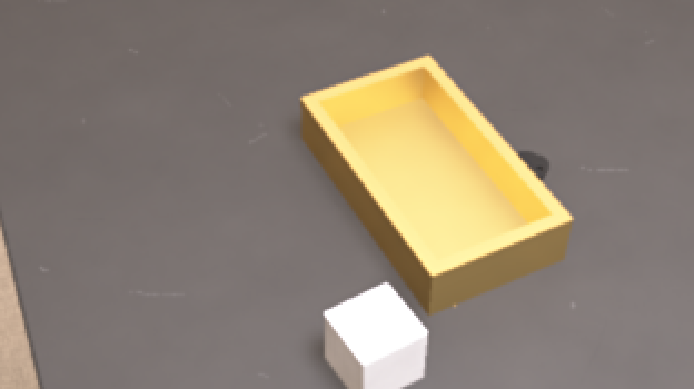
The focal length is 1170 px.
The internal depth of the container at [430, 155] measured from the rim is 0.026 metres.
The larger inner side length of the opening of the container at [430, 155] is 0.144 metres.
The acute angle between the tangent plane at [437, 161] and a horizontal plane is 0 degrees.
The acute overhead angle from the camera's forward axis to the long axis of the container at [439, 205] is 28 degrees.
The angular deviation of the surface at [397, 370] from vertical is 0 degrees.
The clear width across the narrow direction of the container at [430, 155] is 0.075 metres.
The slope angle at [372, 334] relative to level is 0 degrees.
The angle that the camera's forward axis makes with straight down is 44 degrees.
